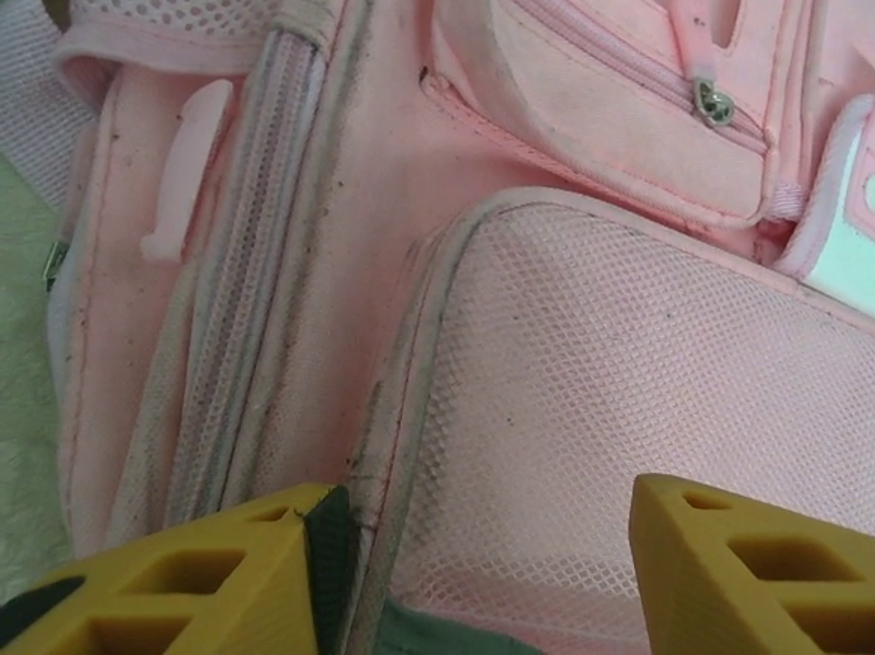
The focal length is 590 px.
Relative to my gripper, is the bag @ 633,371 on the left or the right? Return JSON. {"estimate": "right"}
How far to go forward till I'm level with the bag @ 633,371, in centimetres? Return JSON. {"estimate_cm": 4}
